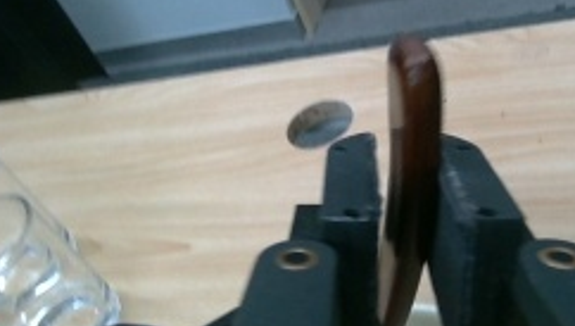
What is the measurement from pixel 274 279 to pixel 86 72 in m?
1.746

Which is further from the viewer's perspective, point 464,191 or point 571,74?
point 571,74

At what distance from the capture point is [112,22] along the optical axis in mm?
1863

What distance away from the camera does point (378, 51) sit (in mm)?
402

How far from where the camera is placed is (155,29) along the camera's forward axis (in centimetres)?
183.3

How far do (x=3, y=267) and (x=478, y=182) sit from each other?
233mm

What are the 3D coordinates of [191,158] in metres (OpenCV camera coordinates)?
(-0.070, -0.004, 0.397)

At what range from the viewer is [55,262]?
274mm

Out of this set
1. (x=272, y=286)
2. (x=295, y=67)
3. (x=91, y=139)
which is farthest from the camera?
(x=91, y=139)

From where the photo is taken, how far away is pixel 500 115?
1.005 feet

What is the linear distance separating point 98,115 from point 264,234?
0.851 feet

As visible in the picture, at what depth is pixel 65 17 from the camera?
1.530 metres

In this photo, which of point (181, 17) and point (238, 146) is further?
point (181, 17)

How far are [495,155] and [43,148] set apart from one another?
1.293ft

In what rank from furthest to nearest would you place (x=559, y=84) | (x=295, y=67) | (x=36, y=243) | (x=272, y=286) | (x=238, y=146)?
1. (x=295, y=67)
2. (x=238, y=146)
3. (x=559, y=84)
4. (x=36, y=243)
5. (x=272, y=286)

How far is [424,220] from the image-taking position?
0.284 feet

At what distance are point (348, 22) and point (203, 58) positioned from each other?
20.00 inches

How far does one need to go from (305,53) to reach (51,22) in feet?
2.393

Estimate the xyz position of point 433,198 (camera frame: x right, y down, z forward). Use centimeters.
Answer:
(2.5, 0.6, 8.5)

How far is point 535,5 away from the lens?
132.0 centimetres

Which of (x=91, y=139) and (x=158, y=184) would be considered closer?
(x=158, y=184)

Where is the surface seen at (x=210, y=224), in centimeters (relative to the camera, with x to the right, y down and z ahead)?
(-4.8, 3.9, 33.9)

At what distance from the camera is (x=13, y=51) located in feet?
5.177
